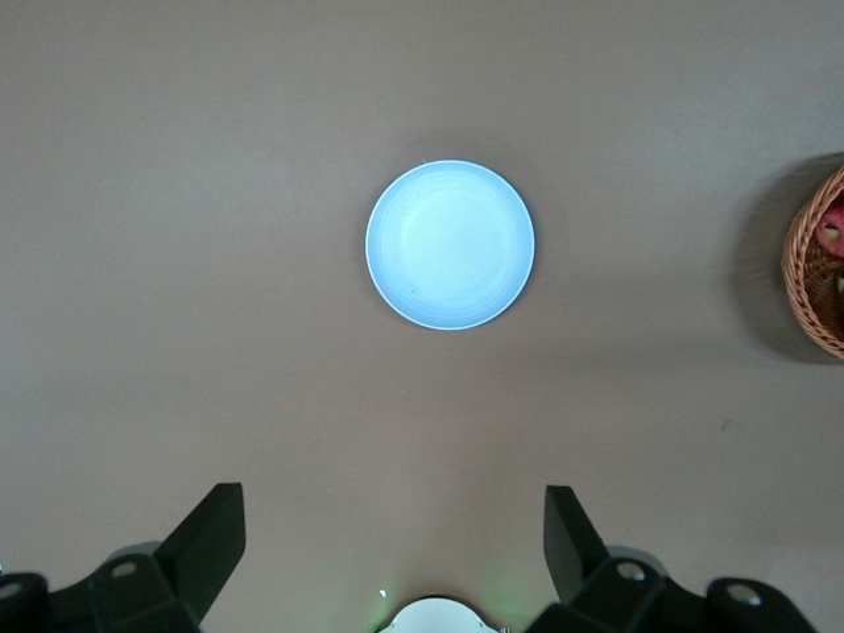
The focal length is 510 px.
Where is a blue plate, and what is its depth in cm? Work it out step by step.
Location: (450, 231)
Edge pixels: (449, 160), (449, 329)
Size in the image = 329 - 160 = 169 px
Physical size ≈ 19.8 cm
Depth = focal length * physical size / size in the image = 510 * 19.8 / 169 = 59.8 cm
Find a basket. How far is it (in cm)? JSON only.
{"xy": [810, 269], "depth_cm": 57.5}
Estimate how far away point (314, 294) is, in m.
0.648
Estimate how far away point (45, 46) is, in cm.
61.2
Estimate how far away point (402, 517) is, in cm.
69.9
